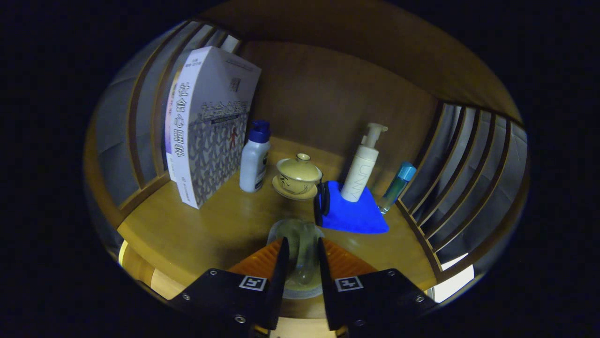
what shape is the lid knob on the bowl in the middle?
The knob is small and rounded.
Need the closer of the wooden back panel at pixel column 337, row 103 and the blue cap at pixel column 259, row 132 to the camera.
the blue cap
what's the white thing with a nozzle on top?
It's a pump bottle.
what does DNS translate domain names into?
IP addresses
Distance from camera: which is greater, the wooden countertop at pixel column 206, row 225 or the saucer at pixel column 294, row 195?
the saucer
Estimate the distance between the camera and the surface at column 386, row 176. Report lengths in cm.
about 36.3 centimetres
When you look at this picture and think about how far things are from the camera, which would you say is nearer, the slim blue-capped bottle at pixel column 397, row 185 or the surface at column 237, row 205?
the surface at column 237, row 205
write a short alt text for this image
Fisheye view of a gripper facing a wooden shelf with books, bottles, a lidded bowl and a blue cloth.
